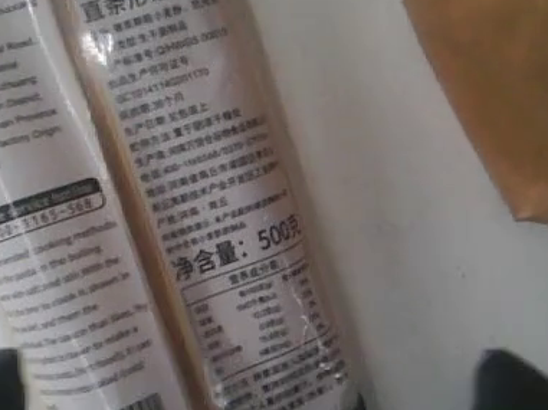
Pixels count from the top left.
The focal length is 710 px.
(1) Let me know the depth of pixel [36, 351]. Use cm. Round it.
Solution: 17 cm.
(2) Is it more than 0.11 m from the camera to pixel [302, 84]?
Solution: yes
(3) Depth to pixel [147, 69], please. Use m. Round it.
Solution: 0.17 m from the camera.
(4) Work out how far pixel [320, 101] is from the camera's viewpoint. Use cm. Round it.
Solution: 21 cm, roughly.
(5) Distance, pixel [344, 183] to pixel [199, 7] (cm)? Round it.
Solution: roughly 7 cm
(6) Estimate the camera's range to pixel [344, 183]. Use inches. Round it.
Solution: About 8 in.
